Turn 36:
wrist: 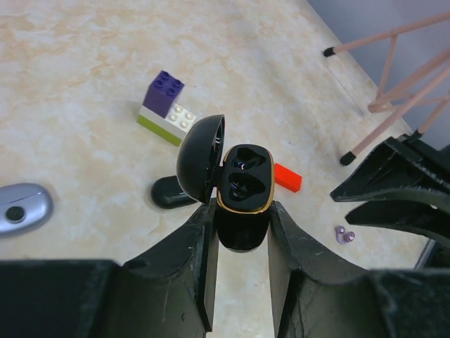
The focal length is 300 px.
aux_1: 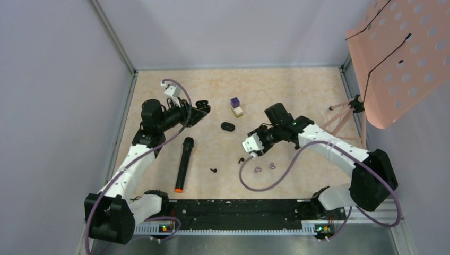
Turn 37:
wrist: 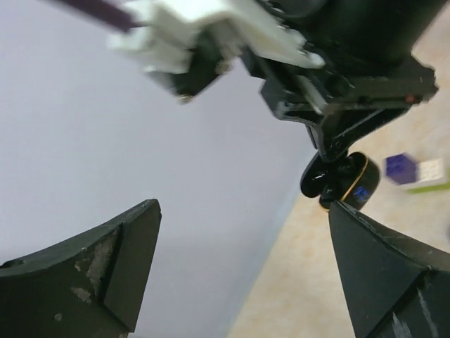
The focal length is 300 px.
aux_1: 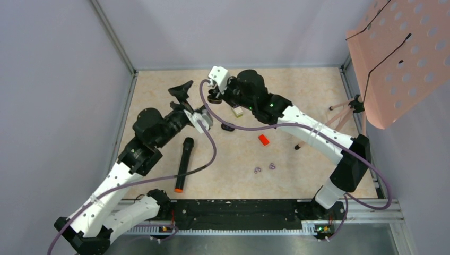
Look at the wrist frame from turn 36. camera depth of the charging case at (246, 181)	12.9 centimeters
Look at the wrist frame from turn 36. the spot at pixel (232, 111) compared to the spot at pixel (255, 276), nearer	the spot at pixel (255, 276)
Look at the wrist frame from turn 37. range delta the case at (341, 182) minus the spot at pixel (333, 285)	-31.0 centimeters
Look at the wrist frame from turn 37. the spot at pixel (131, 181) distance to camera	62.7 centimeters
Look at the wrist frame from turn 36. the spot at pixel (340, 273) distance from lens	6.7 centimeters
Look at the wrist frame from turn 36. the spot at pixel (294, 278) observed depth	6.6 centimeters
